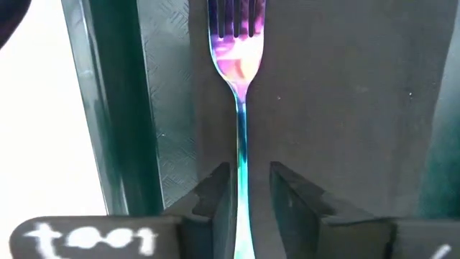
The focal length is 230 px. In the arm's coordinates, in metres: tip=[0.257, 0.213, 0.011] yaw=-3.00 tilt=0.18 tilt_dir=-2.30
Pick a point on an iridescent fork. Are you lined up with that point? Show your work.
Iridescent fork: pixel (241, 108)
Going straight down, the gripper lands at: (248, 163)
Offset right in the image ≈ -0.004 m
Offset up in the image ≈ 0.029 m
Image right, in the arm's axes = (cos(yaw), sin(yaw)) = (cos(-3.00), sin(-3.00)) = (-0.990, -0.141)
Image up, in the arm's axes = (-sin(yaw), cos(yaw)) = (0.141, -0.990)
Move = offset right × image right + offset up × image up = -0.004 × (-0.990, -0.141) + 0.029 × (0.141, -0.990) = (0.008, -0.028) m
Target = tip + move = (0.257, 0.213) + (0.008, -0.028) = (0.265, 0.185) m
Length of the move = √(0.008² + (-0.028)²) = 0.029 m
Lined up (within 0.02 m)? 0.029 ≥ 0.02, so no
